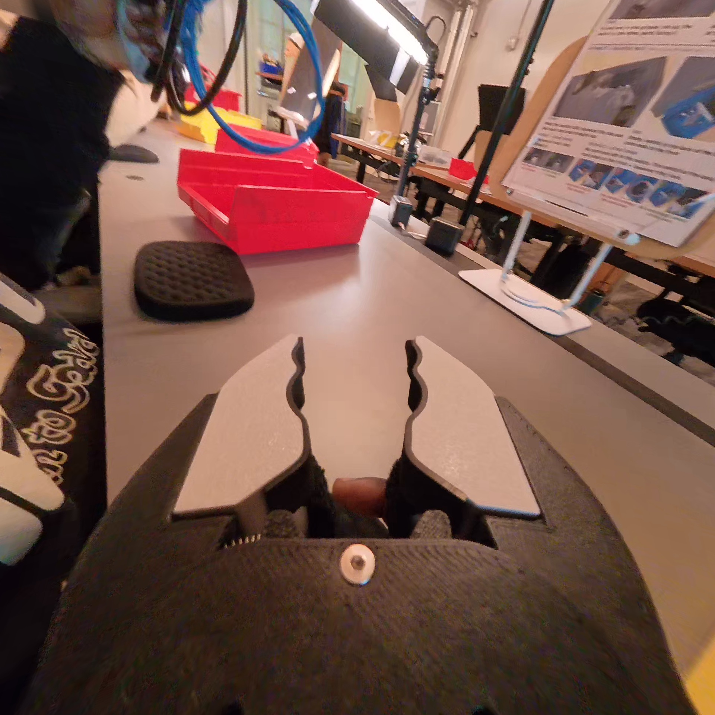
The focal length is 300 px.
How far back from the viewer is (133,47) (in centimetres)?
27.9

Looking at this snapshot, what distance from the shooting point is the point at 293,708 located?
0.037 meters

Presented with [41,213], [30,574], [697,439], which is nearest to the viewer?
[30,574]

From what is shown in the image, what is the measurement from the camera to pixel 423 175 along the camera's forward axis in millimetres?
2122

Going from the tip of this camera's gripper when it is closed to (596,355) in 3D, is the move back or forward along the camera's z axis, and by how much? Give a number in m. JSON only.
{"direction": "forward", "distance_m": 0.326}

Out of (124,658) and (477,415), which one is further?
(477,415)

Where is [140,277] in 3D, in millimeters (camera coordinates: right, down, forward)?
(-245, -91, 340)

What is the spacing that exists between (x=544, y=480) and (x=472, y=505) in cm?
1.9

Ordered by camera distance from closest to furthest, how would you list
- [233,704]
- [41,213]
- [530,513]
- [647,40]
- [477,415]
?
[233,704], [530,513], [477,415], [41,213], [647,40]

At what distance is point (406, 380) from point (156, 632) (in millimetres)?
301

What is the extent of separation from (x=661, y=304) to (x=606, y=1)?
423.2cm

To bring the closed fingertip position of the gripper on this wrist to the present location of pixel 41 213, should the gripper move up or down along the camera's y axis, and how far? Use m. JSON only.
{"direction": "up", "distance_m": 0.147}

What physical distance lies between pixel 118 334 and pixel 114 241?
0.749 ft

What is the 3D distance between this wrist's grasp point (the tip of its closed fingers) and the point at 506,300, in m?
0.506

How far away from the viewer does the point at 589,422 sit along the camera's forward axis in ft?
1.120

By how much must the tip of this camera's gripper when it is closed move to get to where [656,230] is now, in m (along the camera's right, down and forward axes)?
(0.397, -0.161, 0.254)

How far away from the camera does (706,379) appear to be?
2.067 m

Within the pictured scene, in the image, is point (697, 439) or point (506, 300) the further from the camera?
point (506, 300)

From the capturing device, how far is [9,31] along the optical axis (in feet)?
0.857

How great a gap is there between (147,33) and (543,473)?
1.469 feet

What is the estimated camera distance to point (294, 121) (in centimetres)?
110.0

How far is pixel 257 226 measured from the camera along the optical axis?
459 mm

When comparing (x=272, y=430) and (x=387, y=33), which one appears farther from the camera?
(x=387, y=33)

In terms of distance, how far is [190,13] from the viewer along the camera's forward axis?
0.855ft

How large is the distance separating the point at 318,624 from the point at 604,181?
0.613 metres

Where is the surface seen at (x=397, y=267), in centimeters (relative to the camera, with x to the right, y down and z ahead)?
(7.7, -17.5, 58.1)

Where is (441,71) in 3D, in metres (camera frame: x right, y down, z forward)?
(1.369, -4.666, 4.891)
